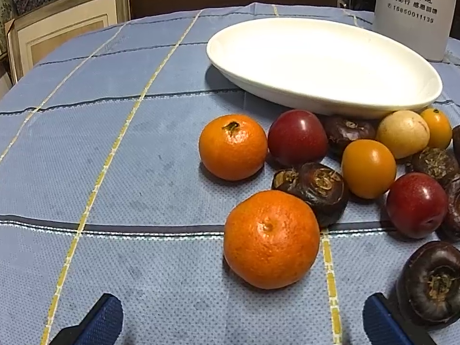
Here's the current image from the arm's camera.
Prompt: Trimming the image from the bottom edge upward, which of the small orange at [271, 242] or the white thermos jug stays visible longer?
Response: the white thermos jug

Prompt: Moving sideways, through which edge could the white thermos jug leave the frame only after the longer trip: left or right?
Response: left

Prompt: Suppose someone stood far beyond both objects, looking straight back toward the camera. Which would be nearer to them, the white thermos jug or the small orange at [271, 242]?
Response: the white thermos jug

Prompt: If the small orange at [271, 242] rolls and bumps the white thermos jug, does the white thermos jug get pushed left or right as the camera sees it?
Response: right

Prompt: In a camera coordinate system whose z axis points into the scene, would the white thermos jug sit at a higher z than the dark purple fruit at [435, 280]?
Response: yes

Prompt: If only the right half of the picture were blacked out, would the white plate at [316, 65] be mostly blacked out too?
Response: yes

